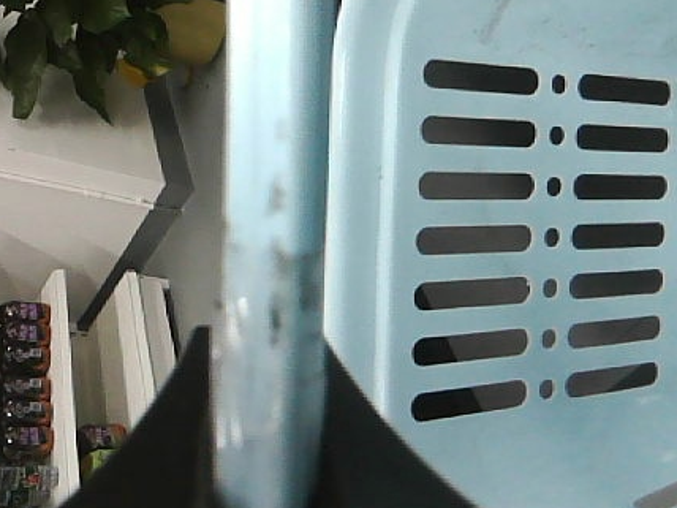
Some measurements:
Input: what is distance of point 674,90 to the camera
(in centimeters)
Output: approx. 30 cm
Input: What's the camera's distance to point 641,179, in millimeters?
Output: approx. 298 mm
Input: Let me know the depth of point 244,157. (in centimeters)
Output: approx. 8 cm
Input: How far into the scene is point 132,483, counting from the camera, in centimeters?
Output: approx. 8 cm
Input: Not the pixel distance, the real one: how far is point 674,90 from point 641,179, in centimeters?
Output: approx. 4 cm
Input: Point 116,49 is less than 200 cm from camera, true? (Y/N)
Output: N
